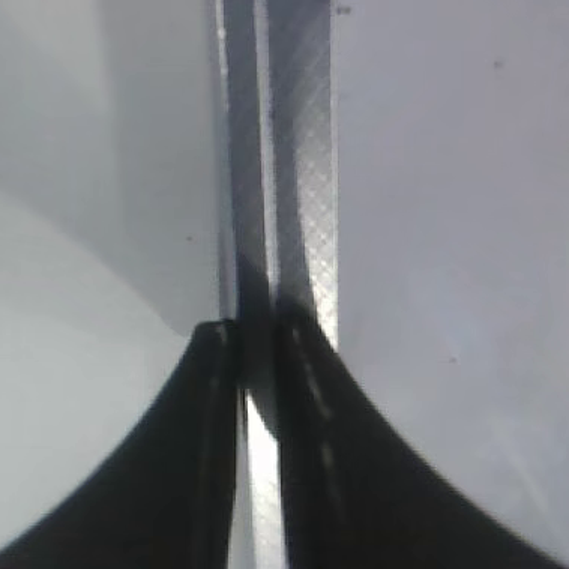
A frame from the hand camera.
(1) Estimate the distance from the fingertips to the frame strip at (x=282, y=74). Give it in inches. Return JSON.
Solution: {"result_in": 2.0}
